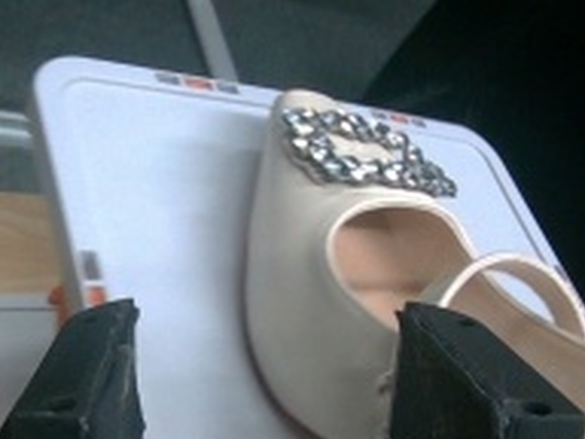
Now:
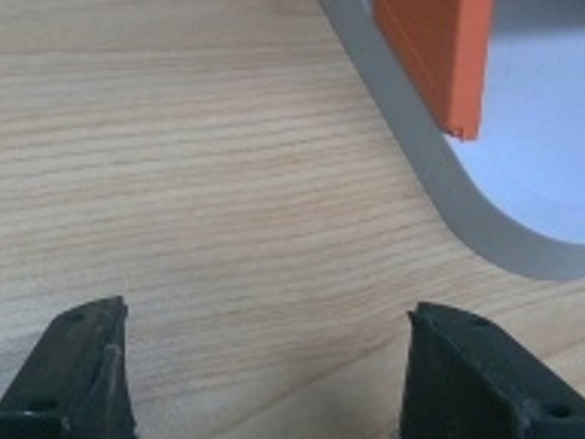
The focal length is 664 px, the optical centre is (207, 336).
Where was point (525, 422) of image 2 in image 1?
on the gripper
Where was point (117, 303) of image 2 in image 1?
on the gripper
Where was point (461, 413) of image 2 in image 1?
on the gripper
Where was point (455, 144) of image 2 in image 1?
out of view
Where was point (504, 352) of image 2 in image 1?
on the gripper
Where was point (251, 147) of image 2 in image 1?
out of view
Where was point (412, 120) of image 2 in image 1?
out of view
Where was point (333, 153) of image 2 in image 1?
out of view
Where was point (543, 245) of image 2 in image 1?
out of view
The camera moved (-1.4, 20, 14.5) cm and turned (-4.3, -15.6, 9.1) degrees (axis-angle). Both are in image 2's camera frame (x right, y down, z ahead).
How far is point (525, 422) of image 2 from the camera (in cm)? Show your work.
Match in image 1: it moves with the camera, so can't triangulate
Depth by eye: about 7.0 cm
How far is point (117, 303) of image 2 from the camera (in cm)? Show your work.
Match in image 1: it moves with the camera, so can't triangulate
Depth by eye: about 9.5 cm
